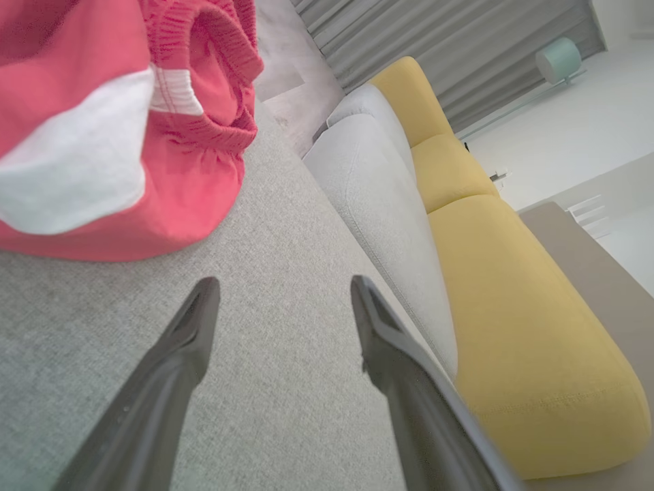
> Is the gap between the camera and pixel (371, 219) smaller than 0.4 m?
No
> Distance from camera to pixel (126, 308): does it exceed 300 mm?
No
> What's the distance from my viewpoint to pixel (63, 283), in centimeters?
11.3 cm
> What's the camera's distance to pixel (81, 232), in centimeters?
9.5 cm
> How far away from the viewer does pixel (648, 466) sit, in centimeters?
77.7 cm
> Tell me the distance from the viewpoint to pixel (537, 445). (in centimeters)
77.9 cm
